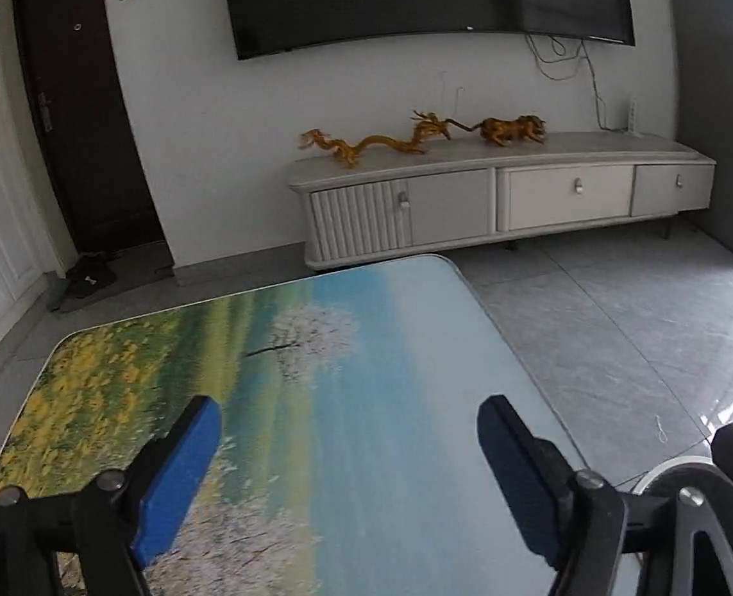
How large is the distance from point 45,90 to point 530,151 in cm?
249.6

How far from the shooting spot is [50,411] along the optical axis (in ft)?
1.11

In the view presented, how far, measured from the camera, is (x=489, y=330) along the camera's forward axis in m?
0.38

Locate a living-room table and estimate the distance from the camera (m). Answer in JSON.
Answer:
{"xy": [369, 438], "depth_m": 0.291}

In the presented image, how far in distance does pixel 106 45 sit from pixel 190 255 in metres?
1.30

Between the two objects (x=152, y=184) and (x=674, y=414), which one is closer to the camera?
(x=674, y=414)

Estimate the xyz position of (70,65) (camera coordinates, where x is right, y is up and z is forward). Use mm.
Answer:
(-1614, 1281, 1409)

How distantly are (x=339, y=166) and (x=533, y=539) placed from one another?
3.984 feet

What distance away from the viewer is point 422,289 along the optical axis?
0.45 metres

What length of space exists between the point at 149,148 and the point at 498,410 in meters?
1.55

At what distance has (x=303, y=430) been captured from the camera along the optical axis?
0.30m

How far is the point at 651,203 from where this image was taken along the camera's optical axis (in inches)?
48.98

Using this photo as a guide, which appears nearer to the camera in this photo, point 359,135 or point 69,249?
point 359,135

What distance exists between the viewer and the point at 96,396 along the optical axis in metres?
0.36

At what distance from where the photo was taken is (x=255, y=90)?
1172mm

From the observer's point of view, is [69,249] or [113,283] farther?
[69,249]

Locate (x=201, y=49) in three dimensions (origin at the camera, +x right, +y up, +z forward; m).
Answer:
(-0.561, 0.854, 1.068)

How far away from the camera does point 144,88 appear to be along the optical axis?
1115mm
